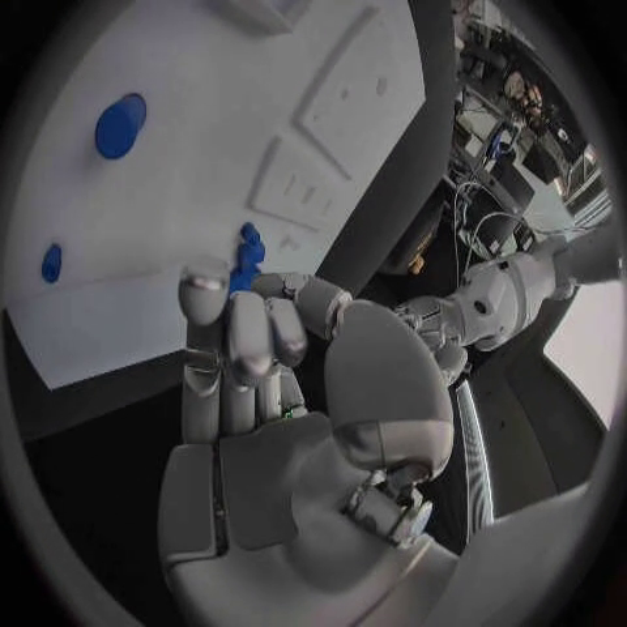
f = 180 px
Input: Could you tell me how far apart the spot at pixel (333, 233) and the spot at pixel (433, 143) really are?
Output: Roughly 28.9 centimeters.
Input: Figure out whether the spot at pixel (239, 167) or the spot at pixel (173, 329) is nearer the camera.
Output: The spot at pixel (239, 167), I think.
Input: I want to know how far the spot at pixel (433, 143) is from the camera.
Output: Around 24.4 centimeters.
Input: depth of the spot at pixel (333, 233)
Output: I'd say 25.4 centimeters.
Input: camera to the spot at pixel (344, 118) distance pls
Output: It's 11.8 centimeters away.
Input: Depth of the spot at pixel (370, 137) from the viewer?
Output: I'd estimate 15.4 centimeters.
